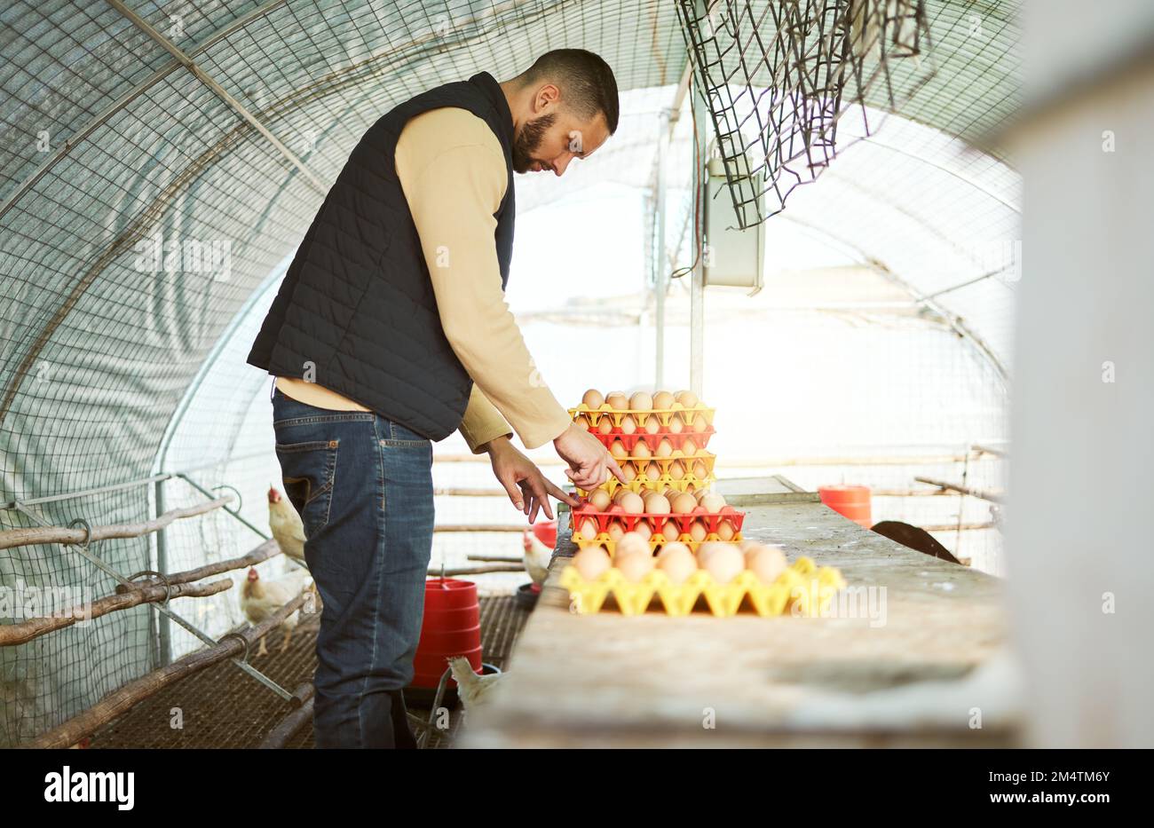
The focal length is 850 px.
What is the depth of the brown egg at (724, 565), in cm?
160.8
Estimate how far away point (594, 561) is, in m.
1.648
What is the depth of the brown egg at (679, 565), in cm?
161.2
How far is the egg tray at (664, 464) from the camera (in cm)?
281.8
